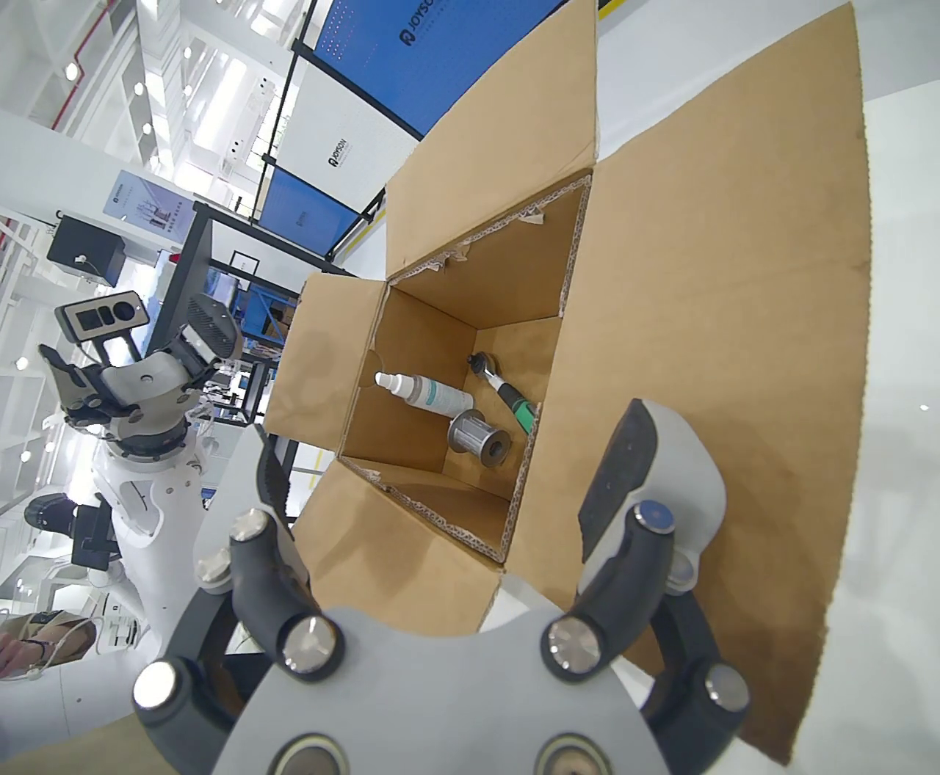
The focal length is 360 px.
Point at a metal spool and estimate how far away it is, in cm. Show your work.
Pixel: (475, 439)
Edge pixels: (450, 423), (508, 452)
Span in the image = √((508 - 450)² + (452 - 423)²) = 65 px
True span ≈ 7.5 cm
Depth = focal length × true span / span in the image = 360 × 7.5 / 65 = 41.5 cm
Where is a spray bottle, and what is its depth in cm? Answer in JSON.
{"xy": [425, 393], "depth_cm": 43.0}
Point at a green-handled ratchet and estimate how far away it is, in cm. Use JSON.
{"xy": [507, 389], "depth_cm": 42.1}
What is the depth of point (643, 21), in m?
1.387
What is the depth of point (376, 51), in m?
2.061
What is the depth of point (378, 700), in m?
0.055
